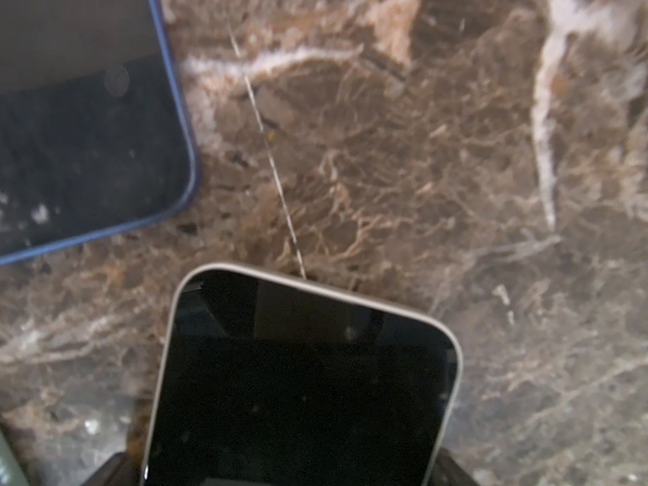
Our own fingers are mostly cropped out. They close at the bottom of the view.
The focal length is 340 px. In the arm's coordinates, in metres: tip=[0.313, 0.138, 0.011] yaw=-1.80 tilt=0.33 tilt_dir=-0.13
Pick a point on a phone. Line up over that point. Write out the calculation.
Phone: at (298, 393)
Going straight down, the gripper lands at: (275, 467)
Gap right in the image: about 0.006 m
Gap up in the image: about 0.023 m
Image right, in the arm's axes = (cos(yaw), sin(yaw)) = (cos(-1.80), sin(-1.80)) = (-0.227, -0.974)
Image up, in the arm's axes = (-sin(yaw), cos(yaw)) = (0.974, -0.227)
Move = gap right * image right + gap up * image up = 0.006 * (-0.227, -0.974) + 0.023 * (0.974, -0.227) = (0.021, -0.011) m
New position = tip + move = (0.313, 0.138) + (0.021, -0.011) = (0.334, 0.127) m
Length of the move = sqrt(0.021^2 + (-0.011)^2) = 0.024 m
Lined up before moving (within 0.02 m)? 0.024 >= 0.02, so no
